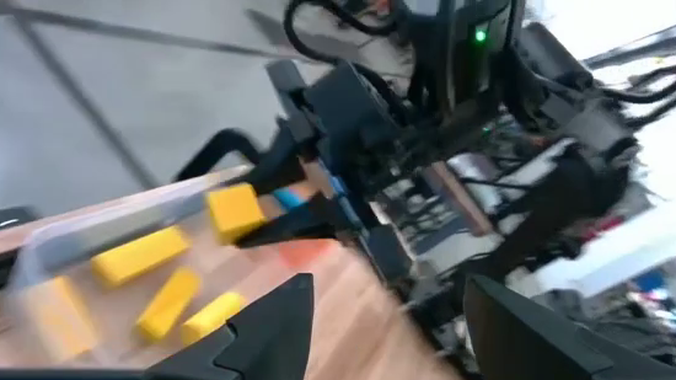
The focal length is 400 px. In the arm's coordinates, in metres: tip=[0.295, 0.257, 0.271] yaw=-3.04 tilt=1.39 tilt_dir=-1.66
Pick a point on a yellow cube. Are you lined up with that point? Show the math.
Yellow cube: pixel (170, 301)
Spot straight below the gripper: below the picture
Error right in the picture ≈ -0.001 m
Error up in the picture ≈ 0.175 m
Picture right, in the arm's axes = (cos(yaw), sin(yaw)) = (cos(-3.04), sin(-3.04)) = (-0.995, -0.101)
Picture up, in the arm's axes = (-sin(yaw), cos(yaw)) = (0.101, -0.995)
Move = error right × picture right + error up × picture up = -0.001 × (-0.995, -0.101) + 0.175 × (0.101, -0.995) = (0.019, -0.174) m
New position = tip + move = (0.295, 0.257) + (0.019, -0.174) = (0.314, 0.083) m
Distance to move = √(0.019² + (-0.174)²) = 0.175 m
Lined up (within 0.02 m)? 0.175 ≥ 0.02, so no
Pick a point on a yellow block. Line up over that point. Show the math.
Yellow block: pixel (143, 253)
Spot straight below the gripper: below the picture
Error right in the picture ≈ -0.043 m
Error up in the picture ≈ 0.206 m
Picture right, in the arm's axes = (cos(yaw), sin(yaw)) = (cos(-3.04), sin(-3.04)) = (-0.995, -0.101)
Picture up, in the arm's axes = (-sin(yaw), cos(yaw)) = (0.101, -0.995)
Move = error right × picture right + error up × picture up = -0.043 × (-0.995, -0.101) + 0.206 × (0.101, -0.995) = (0.064, -0.201) m
New position = tip + move = (0.295, 0.257) + (0.064, -0.201) = (0.359, 0.056) m
Distance to move = √(0.064² + (-0.201)²) = 0.211 m
Lined up before moving (within 0.02 m)? 0.211 ≥ 0.02, so no
